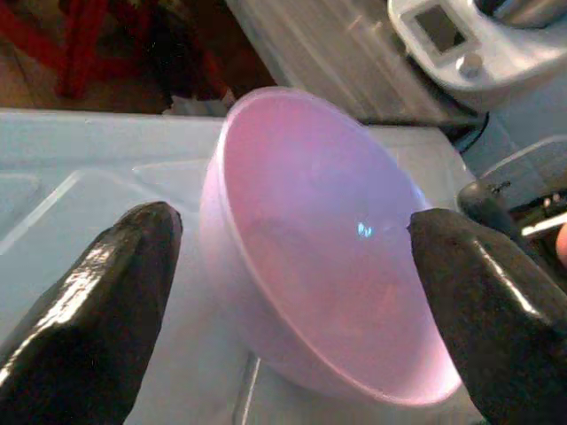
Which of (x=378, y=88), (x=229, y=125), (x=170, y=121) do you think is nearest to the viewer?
(x=229, y=125)

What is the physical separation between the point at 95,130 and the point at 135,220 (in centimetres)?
11.0

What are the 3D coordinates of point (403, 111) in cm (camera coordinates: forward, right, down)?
(46.4, 15.6, -12.6)

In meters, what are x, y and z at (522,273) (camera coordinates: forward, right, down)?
(0.064, 0.043, 0.012)

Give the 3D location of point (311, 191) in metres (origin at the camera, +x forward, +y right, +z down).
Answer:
(0.205, 0.016, -0.009)

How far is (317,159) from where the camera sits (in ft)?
0.65

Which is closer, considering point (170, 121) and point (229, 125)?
point (229, 125)

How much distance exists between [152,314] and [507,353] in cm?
6.9

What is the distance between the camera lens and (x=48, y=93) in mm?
980

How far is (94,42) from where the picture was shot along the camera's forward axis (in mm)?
915

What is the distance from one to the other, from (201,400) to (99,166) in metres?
0.11

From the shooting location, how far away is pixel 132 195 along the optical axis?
16.0cm

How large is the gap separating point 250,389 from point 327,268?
0.259 feet

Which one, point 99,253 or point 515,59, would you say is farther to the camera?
point 515,59

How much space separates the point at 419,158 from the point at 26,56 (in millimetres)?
1117

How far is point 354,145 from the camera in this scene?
19.8 centimetres

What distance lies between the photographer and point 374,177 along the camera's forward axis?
0.20 m

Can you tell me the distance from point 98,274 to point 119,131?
0.13 metres

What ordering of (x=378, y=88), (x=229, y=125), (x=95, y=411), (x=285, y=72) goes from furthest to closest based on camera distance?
(x=378, y=88) → (x=285, y=72) → (x=229, y=125) → (x=95, y=411)

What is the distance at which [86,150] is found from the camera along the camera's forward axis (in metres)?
0.16

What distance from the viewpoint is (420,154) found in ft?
1.44

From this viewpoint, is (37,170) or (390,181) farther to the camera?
(390,181)

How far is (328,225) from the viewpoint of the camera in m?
0.21
